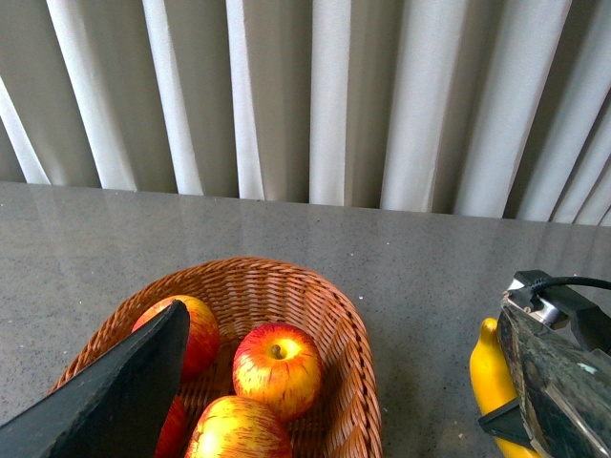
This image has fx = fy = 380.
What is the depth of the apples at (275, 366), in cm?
28.9
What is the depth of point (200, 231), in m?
0.61
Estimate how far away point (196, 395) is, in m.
0.33
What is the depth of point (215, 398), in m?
0.33
